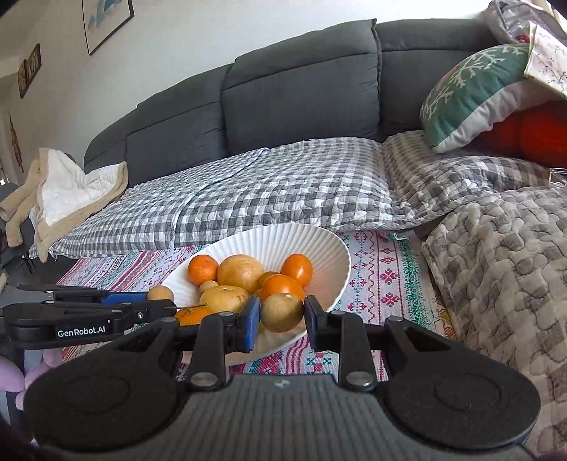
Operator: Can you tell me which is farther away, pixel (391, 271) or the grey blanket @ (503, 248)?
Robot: pixel (391, 271)
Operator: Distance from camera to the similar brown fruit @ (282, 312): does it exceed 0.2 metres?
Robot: no
